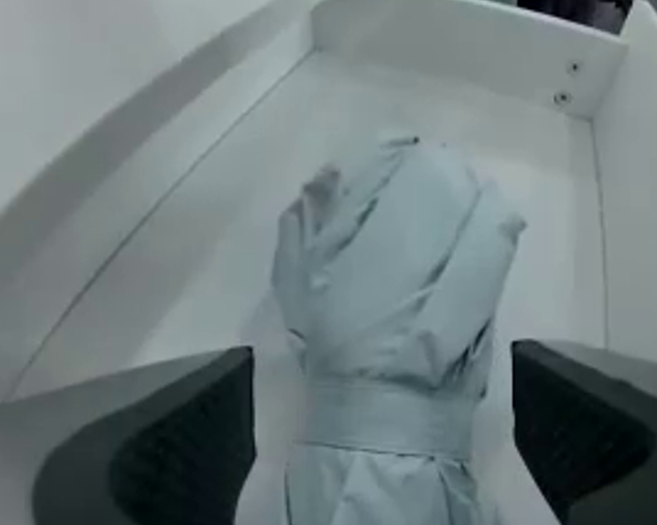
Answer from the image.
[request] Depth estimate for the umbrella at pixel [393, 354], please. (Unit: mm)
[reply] 112
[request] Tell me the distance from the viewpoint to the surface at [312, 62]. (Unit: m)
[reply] 0.323
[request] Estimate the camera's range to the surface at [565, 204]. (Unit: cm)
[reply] 22.5
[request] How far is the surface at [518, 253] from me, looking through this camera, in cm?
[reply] 21.0
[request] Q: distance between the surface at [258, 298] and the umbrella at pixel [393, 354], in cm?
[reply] 11.0
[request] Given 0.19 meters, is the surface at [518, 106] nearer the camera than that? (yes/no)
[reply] No
